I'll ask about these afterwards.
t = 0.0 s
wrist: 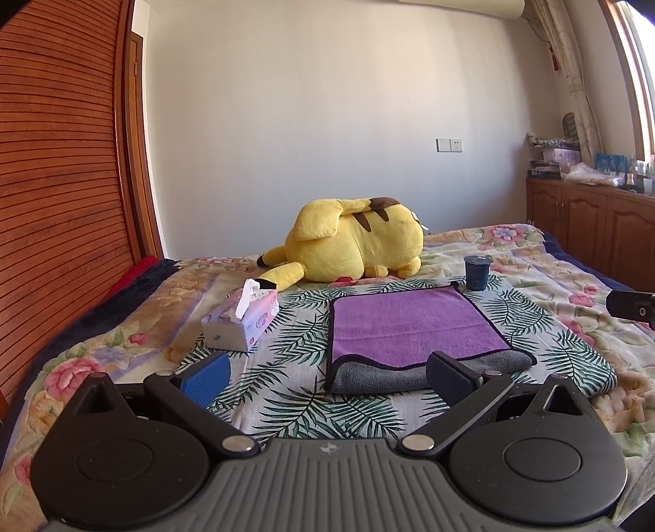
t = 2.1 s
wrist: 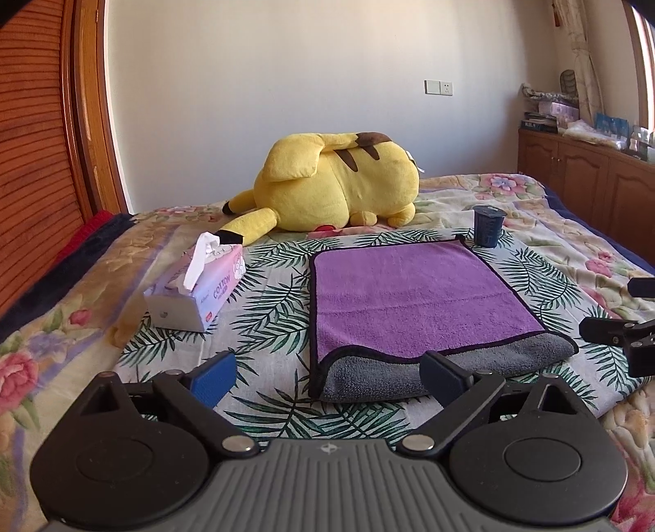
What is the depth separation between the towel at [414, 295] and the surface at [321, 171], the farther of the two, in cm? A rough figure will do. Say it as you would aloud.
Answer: twenty-three centimetres
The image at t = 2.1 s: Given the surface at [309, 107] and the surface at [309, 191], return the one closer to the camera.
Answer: the surface at [309, 191]
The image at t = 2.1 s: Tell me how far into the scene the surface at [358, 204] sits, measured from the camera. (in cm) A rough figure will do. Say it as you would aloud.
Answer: sixty-five centimetres
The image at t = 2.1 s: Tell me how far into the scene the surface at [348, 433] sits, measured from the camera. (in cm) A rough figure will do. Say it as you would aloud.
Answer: twenty-two centimetres
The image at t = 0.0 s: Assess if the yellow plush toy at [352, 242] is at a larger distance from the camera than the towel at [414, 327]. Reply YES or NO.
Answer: YES
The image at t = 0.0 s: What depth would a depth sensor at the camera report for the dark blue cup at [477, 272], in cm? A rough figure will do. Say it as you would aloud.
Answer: sixty centimetres
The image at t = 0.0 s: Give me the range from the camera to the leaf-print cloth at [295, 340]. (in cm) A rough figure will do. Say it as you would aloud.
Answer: fifty centimetres
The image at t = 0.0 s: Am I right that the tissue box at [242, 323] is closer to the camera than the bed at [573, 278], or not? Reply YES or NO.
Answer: YES
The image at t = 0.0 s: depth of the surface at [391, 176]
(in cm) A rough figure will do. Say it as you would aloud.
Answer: one hundred sixty-seven centimetres
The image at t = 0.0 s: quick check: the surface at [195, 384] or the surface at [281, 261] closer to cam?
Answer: the surface at [195, 384]
